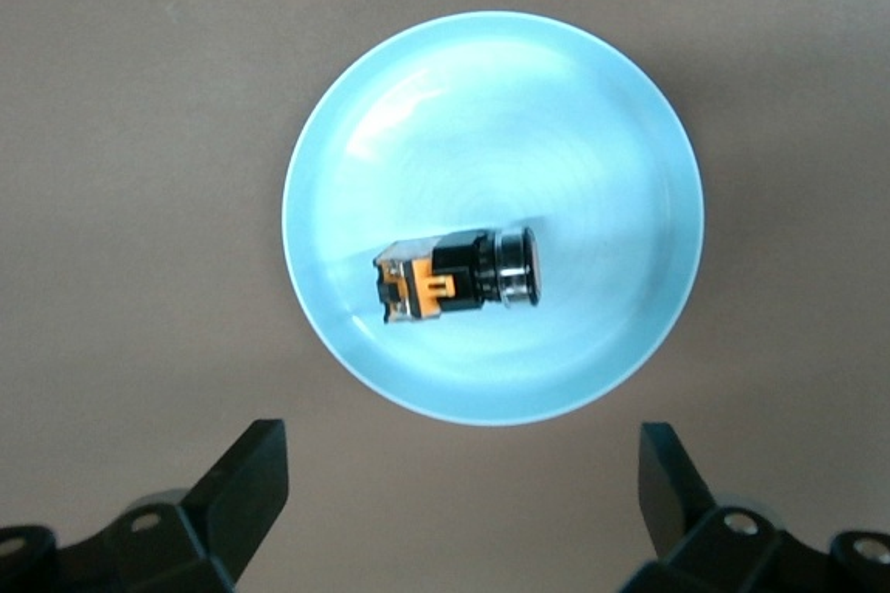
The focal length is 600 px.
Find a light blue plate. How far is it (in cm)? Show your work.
Position in the image: (483, 119)
Endpoints: (284, 219), (701, 219)
Span in the image = 701 - 284 = 417 px
Actual span: about 18.4 cm
Distance from the camera = focal length * actual span / span in the image = 600 * 18.4 / 417 = 26.5 cm
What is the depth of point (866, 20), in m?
0.268
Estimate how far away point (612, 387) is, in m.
0.279
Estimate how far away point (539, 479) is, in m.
0.310
